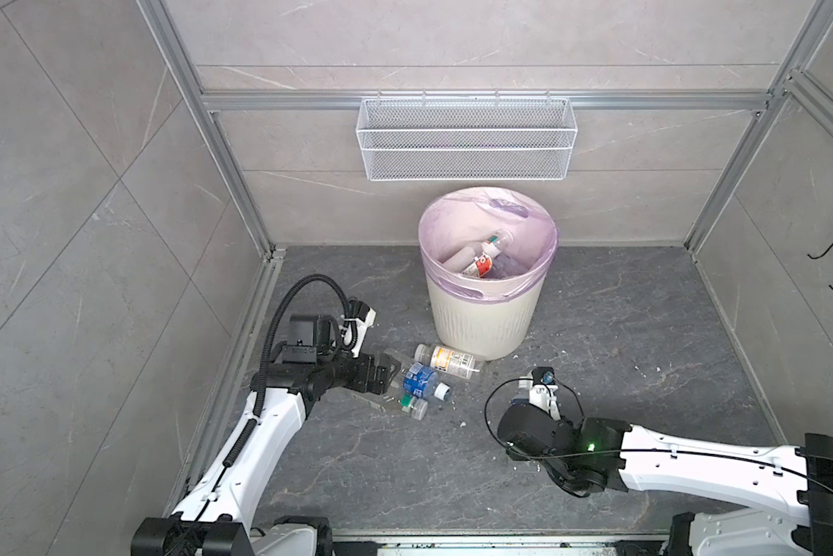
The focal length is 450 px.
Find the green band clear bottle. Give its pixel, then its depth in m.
(418, 408), 0.886 m
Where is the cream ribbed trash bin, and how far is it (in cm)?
(501, 330), 90.0 cm
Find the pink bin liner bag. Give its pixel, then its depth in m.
(477, 243), 0.979 m
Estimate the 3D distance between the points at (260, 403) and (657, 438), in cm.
47.8
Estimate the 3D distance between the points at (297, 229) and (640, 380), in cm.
94.4
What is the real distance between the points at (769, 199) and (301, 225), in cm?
112.9
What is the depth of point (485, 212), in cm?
96.0
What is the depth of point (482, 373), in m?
0.970
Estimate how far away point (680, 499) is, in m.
0.825
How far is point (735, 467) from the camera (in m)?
0.466
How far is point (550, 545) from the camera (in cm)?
78.5
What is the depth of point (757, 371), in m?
1.046
